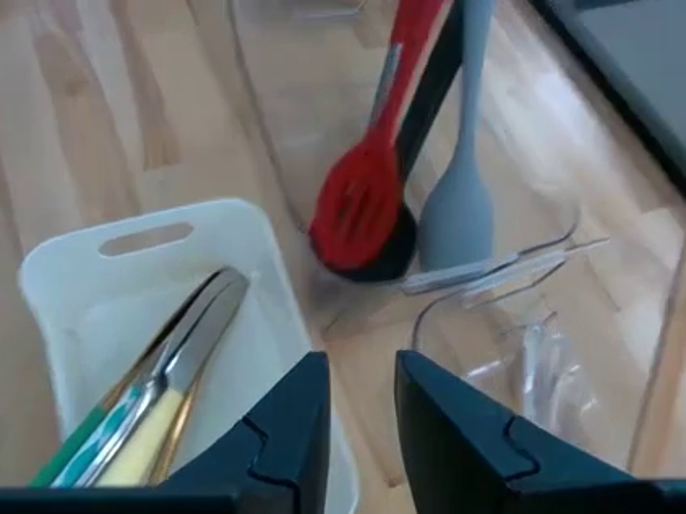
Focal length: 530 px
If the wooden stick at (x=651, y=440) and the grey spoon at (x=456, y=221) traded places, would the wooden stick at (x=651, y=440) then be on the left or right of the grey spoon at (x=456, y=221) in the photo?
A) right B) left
B
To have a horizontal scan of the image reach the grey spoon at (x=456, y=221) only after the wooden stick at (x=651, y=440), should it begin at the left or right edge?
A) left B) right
B
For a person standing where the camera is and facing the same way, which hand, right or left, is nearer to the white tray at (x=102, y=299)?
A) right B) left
B
